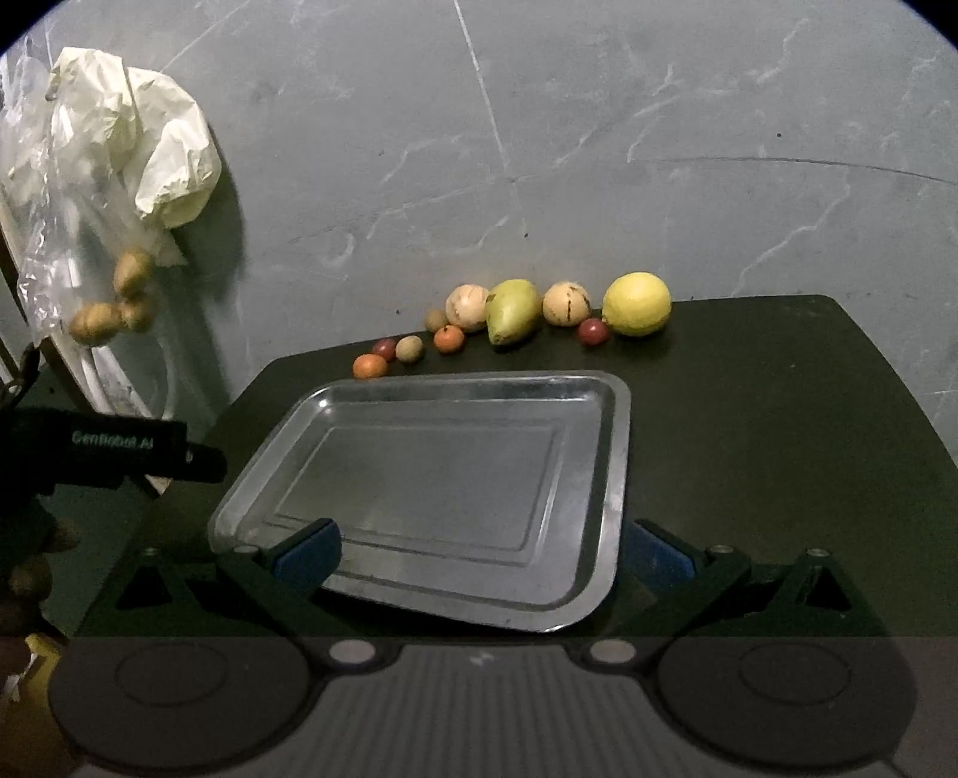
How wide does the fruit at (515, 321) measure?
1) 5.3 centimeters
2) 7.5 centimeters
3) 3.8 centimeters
1
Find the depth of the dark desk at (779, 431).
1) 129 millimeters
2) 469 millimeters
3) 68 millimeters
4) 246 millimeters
4
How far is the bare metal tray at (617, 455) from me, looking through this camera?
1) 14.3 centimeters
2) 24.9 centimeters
2
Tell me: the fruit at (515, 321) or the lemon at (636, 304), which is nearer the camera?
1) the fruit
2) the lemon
2
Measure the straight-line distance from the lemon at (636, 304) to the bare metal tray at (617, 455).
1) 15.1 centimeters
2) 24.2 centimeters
1
